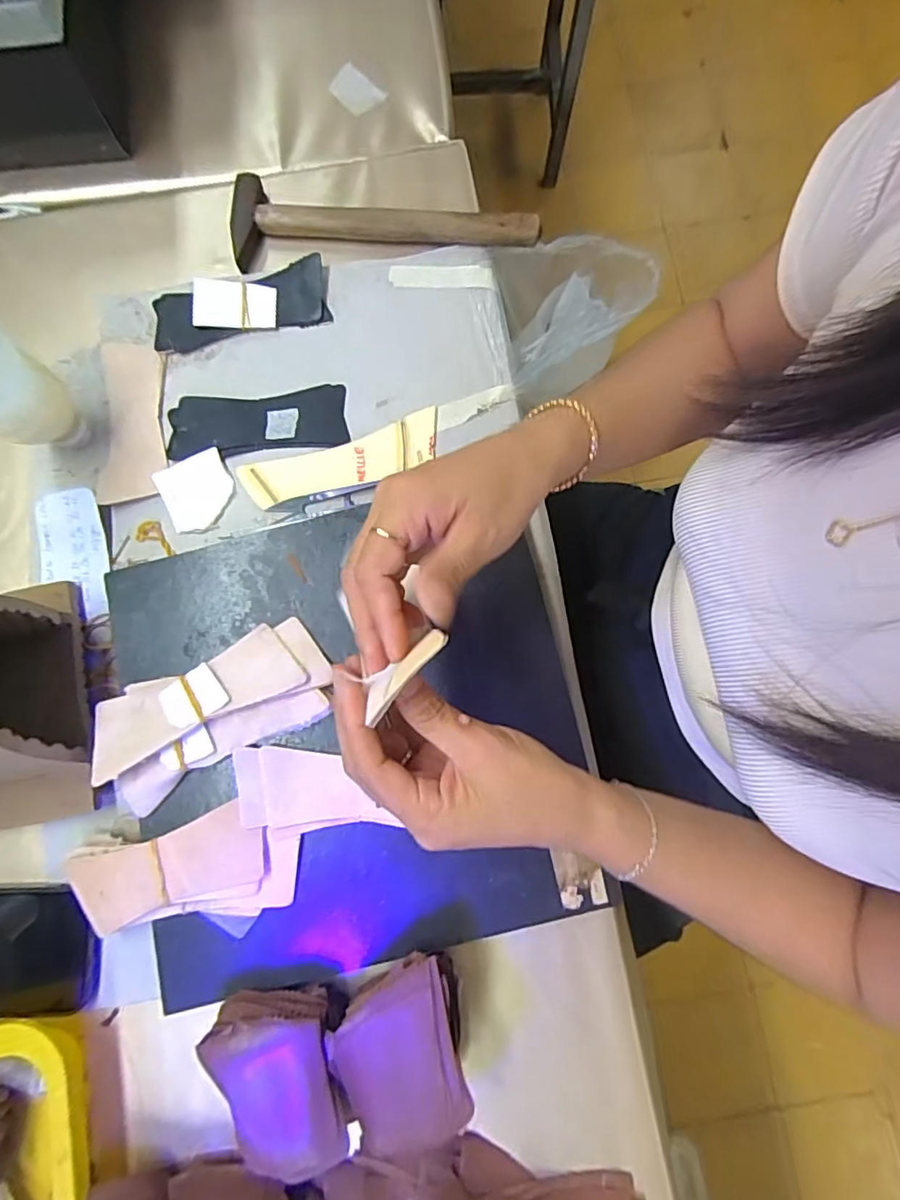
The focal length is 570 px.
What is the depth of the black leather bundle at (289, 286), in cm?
46.2
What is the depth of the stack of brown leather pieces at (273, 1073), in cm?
33.8
